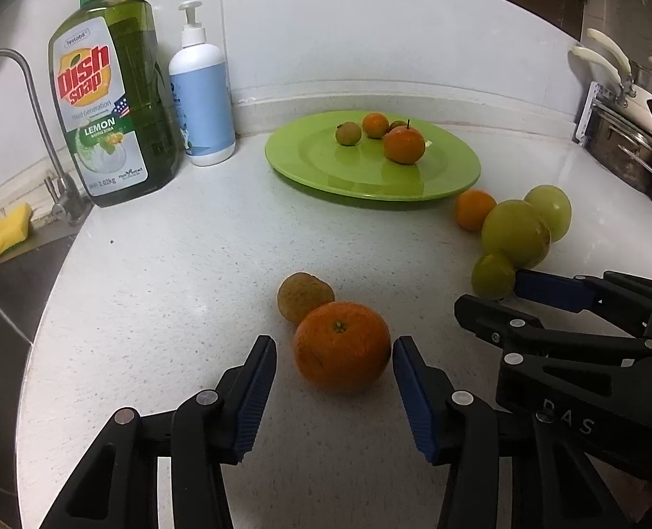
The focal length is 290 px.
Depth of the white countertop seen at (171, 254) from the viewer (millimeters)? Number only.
197
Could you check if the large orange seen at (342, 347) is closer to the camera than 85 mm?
No
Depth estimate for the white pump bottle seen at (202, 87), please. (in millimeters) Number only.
229
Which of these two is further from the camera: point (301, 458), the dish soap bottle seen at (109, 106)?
dish soap bottle seen at (109, 106)
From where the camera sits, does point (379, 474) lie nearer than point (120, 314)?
Yes
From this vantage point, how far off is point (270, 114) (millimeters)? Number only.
343
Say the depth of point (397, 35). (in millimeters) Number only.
302
